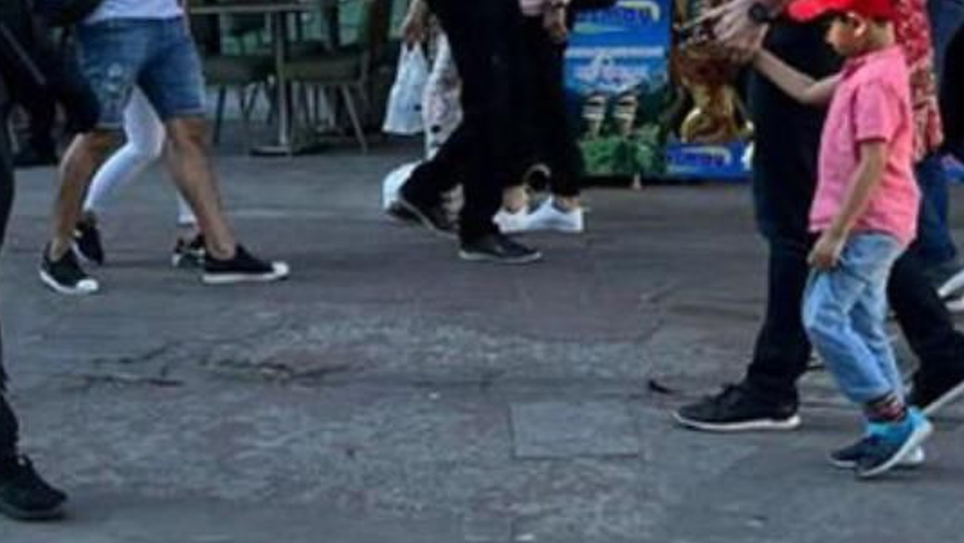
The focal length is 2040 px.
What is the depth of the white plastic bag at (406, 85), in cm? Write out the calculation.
Endpoints: (413, 46), (400, 136)
Physical size ≈ 38.5 cm
Apparent size = √((413 - 400)² + (136 - 46)²) = 91 px
Distance = focal length · physical size / apparent size = 2040 · 38.5 / 91 = 863.1 cm
